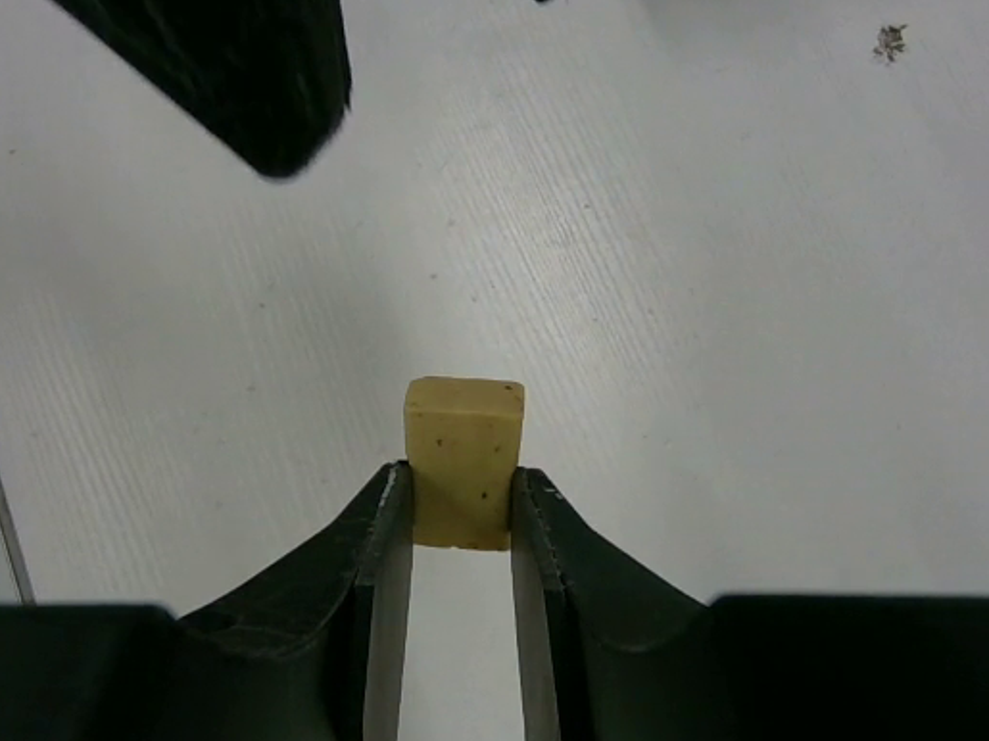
Q1. For a two-finger grasp, how wide is the small beige eraser near (463,455)? Measure in millimeters.
A1. 20mm

Q2. Estimate the distance from the camera to the small beige eraser near (463,455).
A. 74mm
B. 141mm
C. 516mm
D. 270mm
A2. B

